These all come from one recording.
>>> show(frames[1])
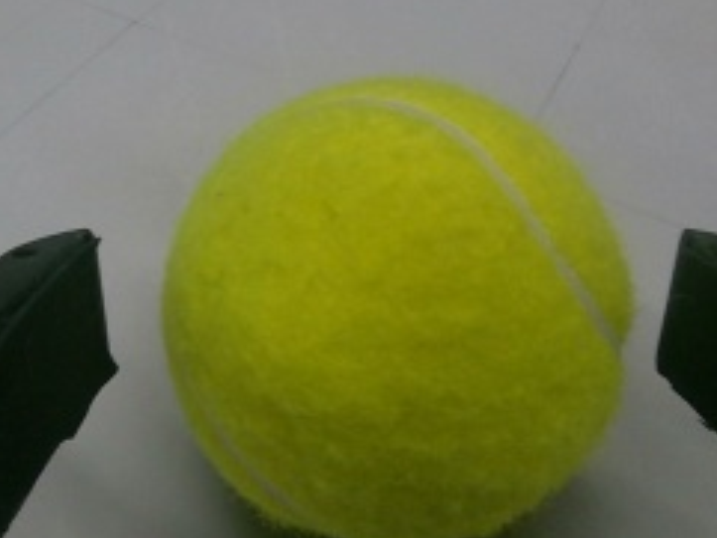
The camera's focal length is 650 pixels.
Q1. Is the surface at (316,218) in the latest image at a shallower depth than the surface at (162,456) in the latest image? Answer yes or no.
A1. Yes

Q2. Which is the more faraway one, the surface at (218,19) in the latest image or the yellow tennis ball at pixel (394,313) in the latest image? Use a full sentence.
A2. Comparing the surface at (218,19) in the latest image with the yellow tennis ball at pixel (394,313) in the latest image, the object at greater depth is the surface at (218,19) in the latest image.

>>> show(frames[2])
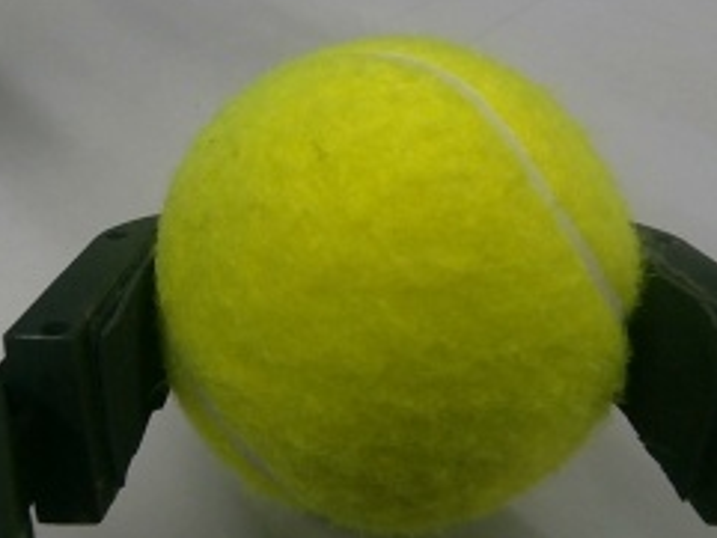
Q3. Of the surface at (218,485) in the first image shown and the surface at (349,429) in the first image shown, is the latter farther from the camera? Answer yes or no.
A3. No

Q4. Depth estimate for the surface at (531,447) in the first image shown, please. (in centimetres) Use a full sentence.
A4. The surface at (531,447) in the first image shown has a depth from the camera of 7.3 cm.

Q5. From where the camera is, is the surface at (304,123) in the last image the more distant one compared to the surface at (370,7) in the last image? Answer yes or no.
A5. No

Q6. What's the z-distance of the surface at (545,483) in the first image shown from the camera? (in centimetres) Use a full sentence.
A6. The camera is separated from the surface at (545,483) in the first image shown by 7.8 cm.

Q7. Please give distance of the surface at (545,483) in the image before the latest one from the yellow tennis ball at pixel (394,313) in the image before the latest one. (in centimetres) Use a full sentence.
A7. Going straight from the surface at (545,483) in the image before the latest one to the yellow tennis ball at pixel (394,313) in the image before the latest one covers 3.0 cm.

